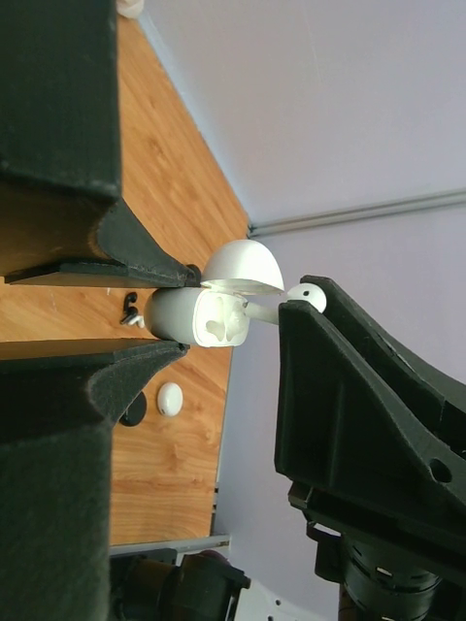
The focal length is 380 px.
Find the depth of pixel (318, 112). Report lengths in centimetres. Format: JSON {"estimate_cm": 70}
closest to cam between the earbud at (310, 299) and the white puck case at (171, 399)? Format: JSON {"estimate": "earbud"}
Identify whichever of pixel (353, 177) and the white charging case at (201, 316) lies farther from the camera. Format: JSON {"estimate": "pixel (353, 177)"}
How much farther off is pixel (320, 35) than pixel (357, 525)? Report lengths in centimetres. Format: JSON {"estimate_cm": 43}
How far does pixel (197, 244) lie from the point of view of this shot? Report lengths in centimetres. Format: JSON {"estimate_cm": 70}
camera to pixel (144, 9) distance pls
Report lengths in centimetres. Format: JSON {"estimate_cm": 58}
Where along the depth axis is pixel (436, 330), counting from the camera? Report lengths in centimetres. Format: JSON {"estimate_cm": 75}
